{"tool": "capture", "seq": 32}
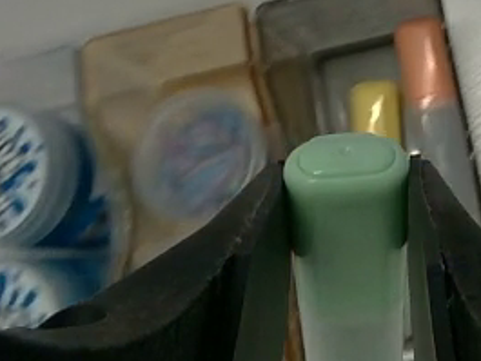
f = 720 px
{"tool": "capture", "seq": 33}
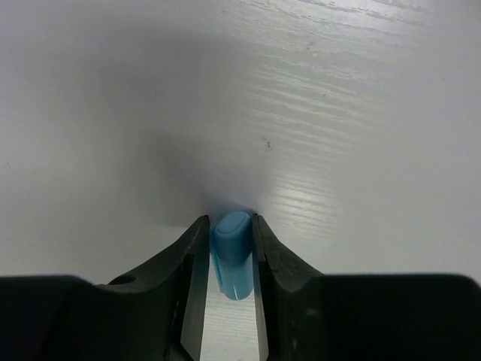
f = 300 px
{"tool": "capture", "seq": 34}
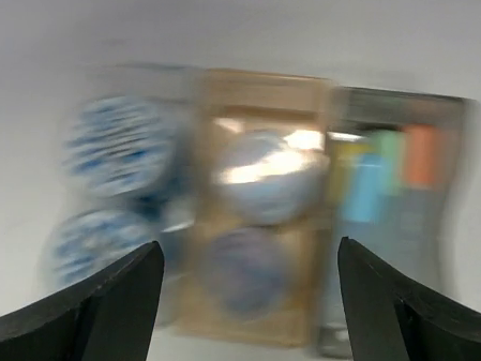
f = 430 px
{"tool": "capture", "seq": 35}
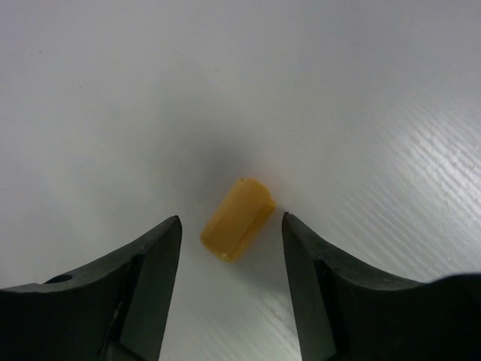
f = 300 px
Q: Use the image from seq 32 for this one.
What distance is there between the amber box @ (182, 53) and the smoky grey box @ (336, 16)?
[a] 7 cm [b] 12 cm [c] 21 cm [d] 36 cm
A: a
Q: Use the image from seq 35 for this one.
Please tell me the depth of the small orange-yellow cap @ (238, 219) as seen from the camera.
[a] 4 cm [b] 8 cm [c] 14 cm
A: c
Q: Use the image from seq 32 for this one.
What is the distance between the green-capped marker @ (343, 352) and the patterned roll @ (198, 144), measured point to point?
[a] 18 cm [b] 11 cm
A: a
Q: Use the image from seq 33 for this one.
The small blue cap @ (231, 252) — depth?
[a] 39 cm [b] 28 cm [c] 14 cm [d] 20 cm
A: c
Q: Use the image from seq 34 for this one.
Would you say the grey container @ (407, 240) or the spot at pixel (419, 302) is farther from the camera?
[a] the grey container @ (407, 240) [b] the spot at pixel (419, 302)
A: a
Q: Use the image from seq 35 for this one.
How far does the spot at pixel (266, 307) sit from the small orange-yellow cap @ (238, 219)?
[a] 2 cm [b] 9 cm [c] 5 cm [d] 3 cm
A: c
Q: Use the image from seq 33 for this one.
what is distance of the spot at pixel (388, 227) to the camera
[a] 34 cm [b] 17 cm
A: b
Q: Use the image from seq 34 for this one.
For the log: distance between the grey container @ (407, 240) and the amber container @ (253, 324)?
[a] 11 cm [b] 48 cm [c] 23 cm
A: a
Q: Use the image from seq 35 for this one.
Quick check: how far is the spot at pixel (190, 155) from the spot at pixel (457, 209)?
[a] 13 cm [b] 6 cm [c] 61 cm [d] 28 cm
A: a
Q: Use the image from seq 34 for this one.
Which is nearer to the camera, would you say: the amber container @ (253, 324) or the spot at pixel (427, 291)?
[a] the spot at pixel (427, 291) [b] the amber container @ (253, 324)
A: a
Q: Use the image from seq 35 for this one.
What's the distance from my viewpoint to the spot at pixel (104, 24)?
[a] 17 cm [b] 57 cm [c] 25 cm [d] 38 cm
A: a
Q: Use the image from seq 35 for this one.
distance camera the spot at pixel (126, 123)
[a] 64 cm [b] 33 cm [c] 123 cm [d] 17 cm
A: d
